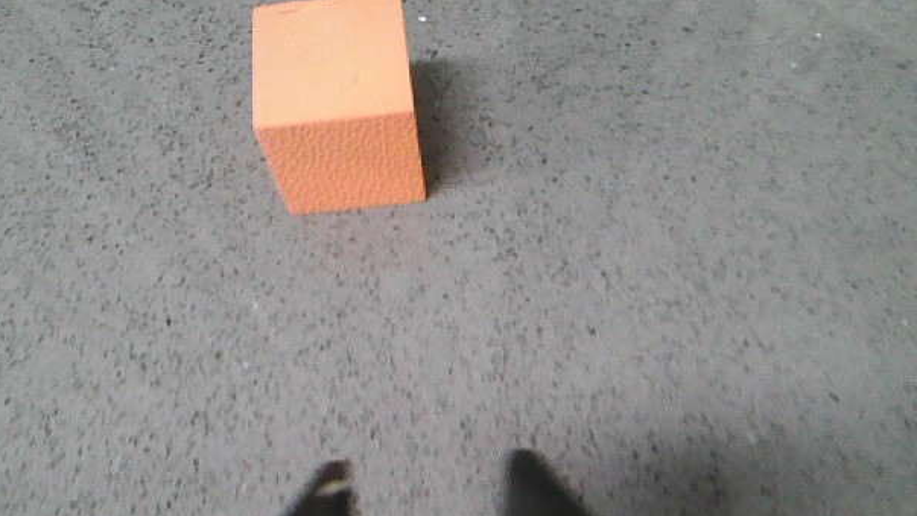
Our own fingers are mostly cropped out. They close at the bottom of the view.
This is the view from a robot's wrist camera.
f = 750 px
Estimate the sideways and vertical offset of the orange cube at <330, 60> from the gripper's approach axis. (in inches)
1.6 inches to the left, 2.3 inches up

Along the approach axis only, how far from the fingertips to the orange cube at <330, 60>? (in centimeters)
20.2 centimeters

